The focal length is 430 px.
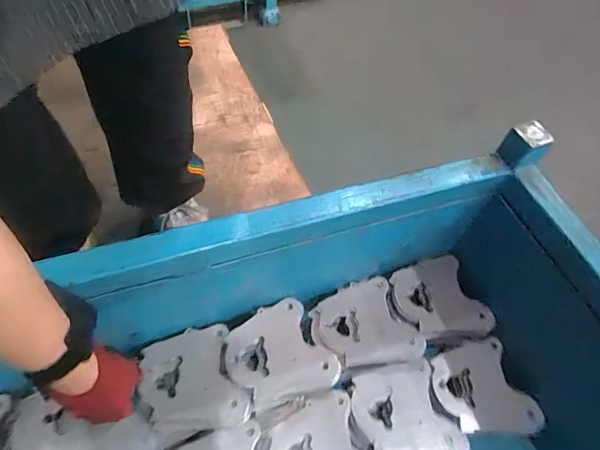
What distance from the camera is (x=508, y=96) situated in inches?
39.88

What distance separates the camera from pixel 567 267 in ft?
1.819

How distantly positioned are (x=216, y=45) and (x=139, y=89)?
65.6 cm

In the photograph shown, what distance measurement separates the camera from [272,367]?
24.26 inches

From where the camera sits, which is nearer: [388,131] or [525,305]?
[525,305]

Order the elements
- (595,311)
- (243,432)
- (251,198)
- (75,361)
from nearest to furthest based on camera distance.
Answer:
(75,361)
(595,311)
(243,432)
(251,198)

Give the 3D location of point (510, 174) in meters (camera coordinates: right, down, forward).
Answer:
(0.282, -0.069, 0.591)

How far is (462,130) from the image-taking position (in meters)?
1.177

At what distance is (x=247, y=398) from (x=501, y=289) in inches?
16.07

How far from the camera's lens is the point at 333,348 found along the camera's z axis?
26.08 inches

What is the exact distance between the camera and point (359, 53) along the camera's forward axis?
4.626 ft

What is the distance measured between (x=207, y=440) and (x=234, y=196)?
1.617ft

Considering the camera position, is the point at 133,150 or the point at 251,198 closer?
the point at 133,150

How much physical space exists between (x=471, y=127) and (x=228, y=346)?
2.879 ft

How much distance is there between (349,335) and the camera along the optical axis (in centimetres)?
67.3

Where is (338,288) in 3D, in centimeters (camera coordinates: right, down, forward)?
(6.1, 10.2, 71.1)

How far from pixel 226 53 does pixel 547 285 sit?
0.970m

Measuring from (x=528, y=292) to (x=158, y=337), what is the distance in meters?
0.531

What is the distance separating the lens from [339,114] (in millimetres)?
1460

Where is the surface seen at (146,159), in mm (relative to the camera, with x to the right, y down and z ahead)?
(-245, -105, 663)

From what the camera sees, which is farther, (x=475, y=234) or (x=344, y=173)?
(x=344, y=173)

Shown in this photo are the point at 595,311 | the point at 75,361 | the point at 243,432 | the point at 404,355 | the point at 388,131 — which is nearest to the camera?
the point at 75,361

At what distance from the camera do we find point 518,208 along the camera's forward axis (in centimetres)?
60.5
